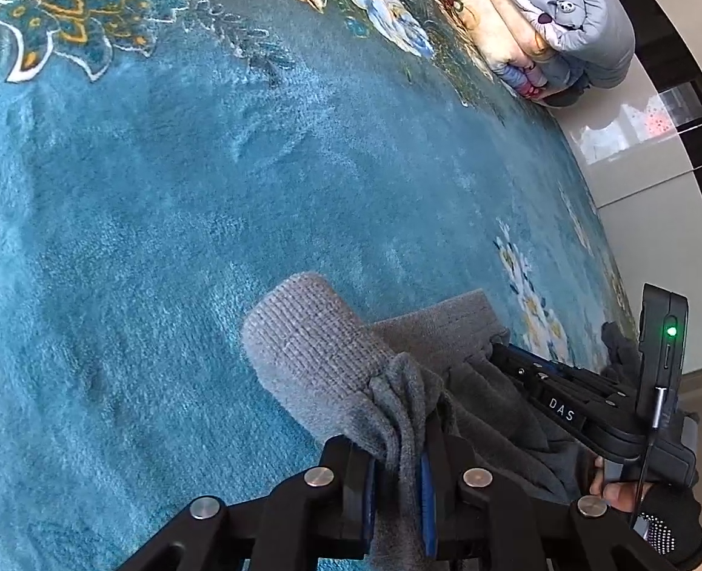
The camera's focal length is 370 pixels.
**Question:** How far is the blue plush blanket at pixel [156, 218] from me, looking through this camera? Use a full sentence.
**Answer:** From where the picture was taken, the blue plush blanket at pixel [156, 218] is about 14.5 cm away.

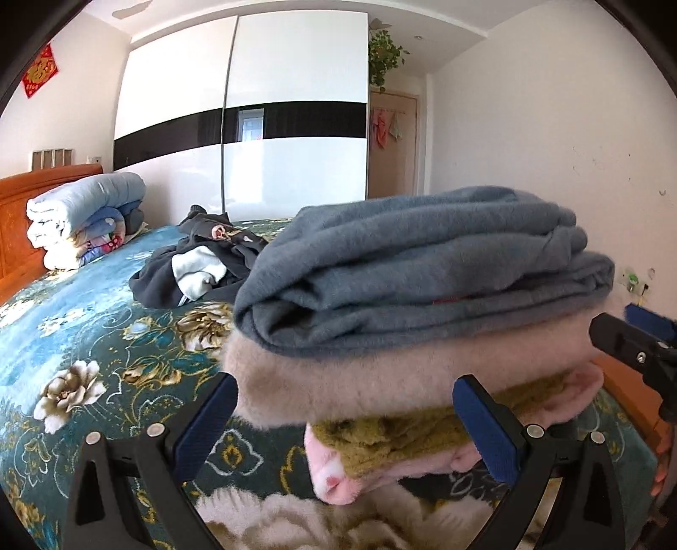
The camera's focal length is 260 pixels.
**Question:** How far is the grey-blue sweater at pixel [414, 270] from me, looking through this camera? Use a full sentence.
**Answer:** From where the picture was taken, the grey-blue sweater at pixel [414, 270] is about 10.8 cm away.

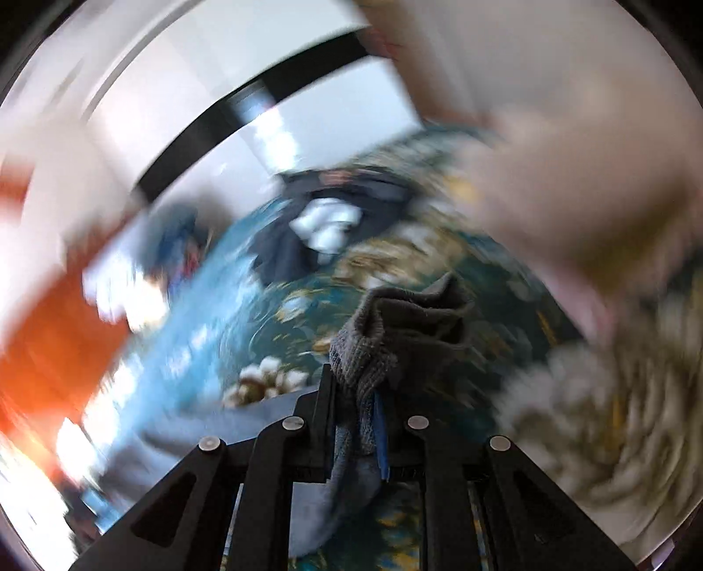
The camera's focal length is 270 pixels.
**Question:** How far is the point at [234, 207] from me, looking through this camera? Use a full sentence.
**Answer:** From where the picture was taken, the point at [234, 207] is about 175.5 cm away.

